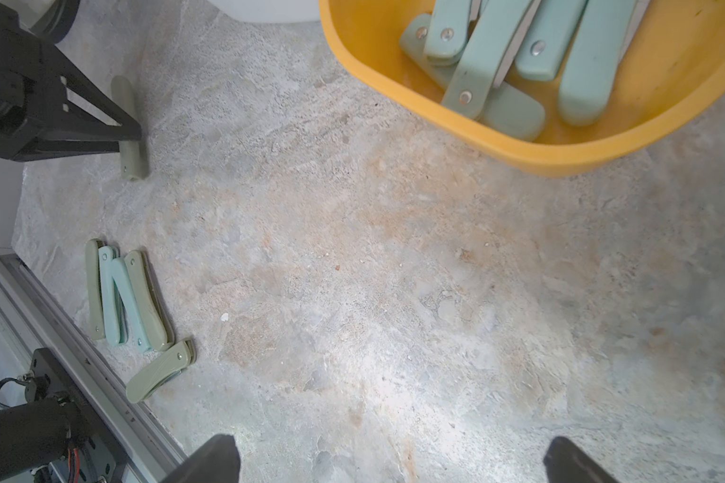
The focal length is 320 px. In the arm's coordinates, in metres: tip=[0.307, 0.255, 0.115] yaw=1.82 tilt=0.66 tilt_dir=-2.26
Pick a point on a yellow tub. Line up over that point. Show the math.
Yellow tub: at (561, 162)
Spot straight below the gripper: (462, 368)
Error right in the image ≈ 0.048 m
Error up in the image ≈ 0.085 m
Image right, in the arm's axes = (cos(yaw), sin(yaw)) = (cos(1.82), sin(1.82)) = (-0.247, 0.969)
Image up, in the arm's axes = (-sin(yaw), cos(yaw)) = (-0.969, -0.247)
Move = error right × image right + error up × image up = 0.048 × (-0.247, 0.969) + 0.085 × (-0.969, -0.247) = (-0.094, 0.026) m
Target = tip + move = (0.307, 0.255) + (-0.094, 0.026) = (0.213, 0.281) m
Length of the move = √((-0.094)² + 0.026²) = 0.098 m
Already lined up (within 0.02 m)? 0.098 ≥ 0.02, so no
